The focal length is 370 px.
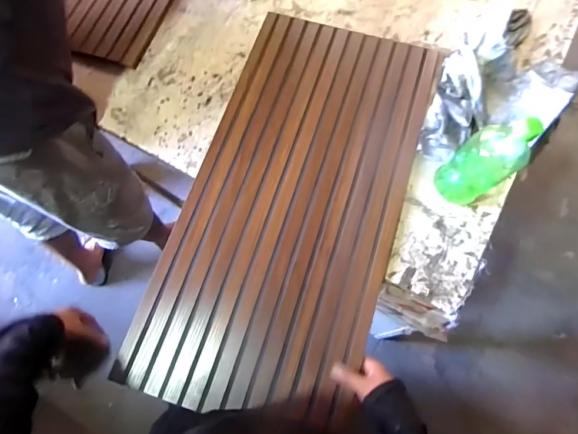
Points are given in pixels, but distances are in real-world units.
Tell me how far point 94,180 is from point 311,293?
534mm

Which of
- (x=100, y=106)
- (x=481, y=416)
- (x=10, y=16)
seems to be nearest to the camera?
(x=10, y=16)

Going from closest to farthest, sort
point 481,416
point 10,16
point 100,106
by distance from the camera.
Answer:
point 10,16, point 100,106, point 481,416

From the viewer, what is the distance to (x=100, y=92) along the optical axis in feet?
2.57

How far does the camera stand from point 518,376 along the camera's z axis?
1.36m

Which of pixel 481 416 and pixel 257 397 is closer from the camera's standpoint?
pixel 257 397

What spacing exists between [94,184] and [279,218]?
1.443ft

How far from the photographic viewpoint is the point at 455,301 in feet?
2.00

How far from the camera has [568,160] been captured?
1567 millimetres

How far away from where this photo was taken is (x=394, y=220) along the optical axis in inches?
25.56

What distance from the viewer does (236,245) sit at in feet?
2.11

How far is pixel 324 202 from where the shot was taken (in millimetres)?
661

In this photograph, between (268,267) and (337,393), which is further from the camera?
(268,267)

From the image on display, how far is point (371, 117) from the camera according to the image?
71.2 cm

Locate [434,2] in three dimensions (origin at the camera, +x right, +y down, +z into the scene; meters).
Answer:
(0.321, -0.473, 0.810)

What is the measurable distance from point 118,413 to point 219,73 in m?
1.25

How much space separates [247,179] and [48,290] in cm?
120.4

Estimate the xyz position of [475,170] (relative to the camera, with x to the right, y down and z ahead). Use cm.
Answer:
(29.6, -7.3, 57.7)

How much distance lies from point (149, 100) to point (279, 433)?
652 mm

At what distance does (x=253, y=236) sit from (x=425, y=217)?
1.008 feet

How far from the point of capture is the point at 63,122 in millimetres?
684

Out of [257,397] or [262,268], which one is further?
[262,268]

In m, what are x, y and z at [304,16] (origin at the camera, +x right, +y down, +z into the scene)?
(0.036, -0.441, 0.816)
